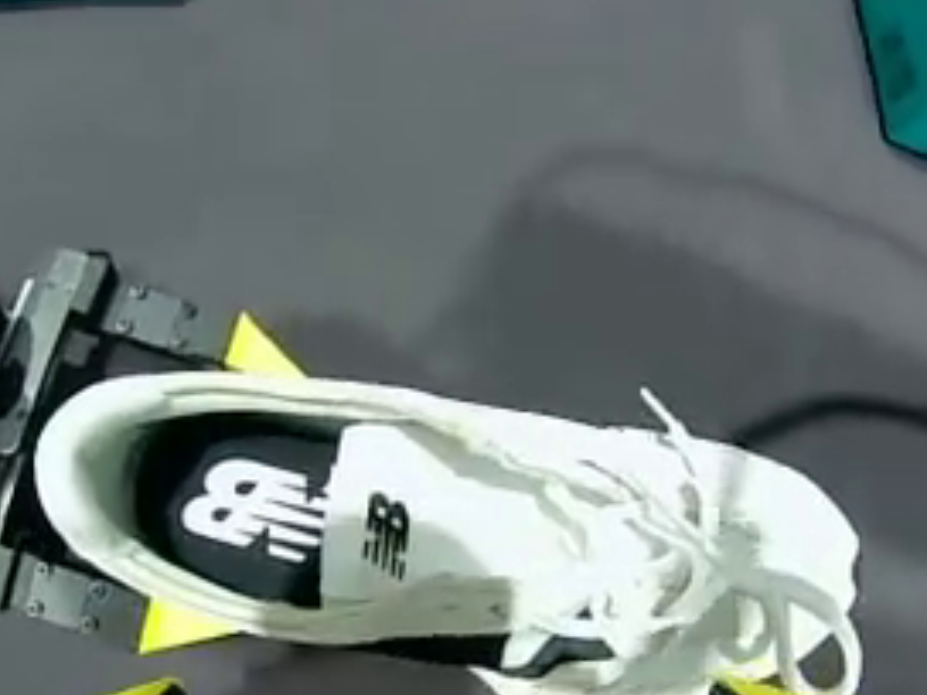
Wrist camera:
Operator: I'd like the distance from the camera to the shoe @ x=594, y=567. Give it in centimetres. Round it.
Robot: 20
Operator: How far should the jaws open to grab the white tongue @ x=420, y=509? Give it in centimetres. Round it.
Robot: 4
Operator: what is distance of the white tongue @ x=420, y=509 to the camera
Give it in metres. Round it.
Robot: 0.19
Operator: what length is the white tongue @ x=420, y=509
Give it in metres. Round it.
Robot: 0.06
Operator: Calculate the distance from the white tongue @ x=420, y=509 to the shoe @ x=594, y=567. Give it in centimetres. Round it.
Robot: 5
